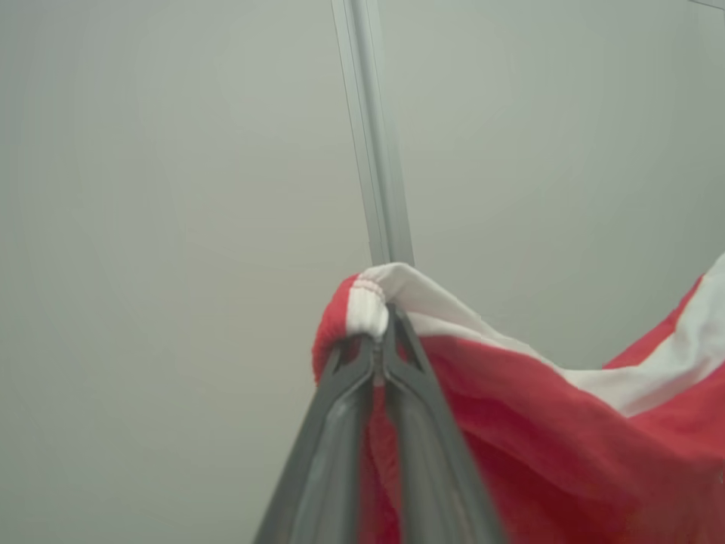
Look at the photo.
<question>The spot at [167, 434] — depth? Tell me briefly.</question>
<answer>Estimated at 450 mm.</answer>
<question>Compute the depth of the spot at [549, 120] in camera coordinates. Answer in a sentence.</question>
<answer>I'd say 683 mm.</answer>
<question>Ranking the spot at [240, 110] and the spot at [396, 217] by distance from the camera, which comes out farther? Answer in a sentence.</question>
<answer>My answer is the spot at [396, 217].</answer>
